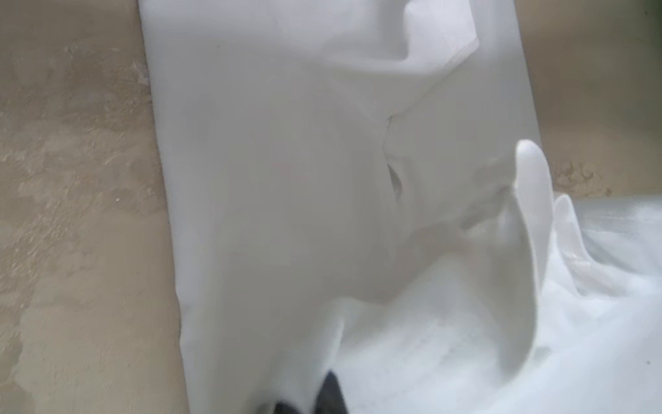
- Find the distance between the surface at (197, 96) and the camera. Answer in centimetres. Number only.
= 23.5
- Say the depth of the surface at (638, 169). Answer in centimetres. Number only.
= 37.5
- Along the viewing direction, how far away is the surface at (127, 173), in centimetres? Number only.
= 22.1
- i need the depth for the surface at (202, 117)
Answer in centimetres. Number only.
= 23.6
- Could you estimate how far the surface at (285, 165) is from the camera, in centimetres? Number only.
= 25.4
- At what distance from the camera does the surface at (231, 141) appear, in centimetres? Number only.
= 24.2
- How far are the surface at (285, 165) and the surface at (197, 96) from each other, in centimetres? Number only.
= 6.2
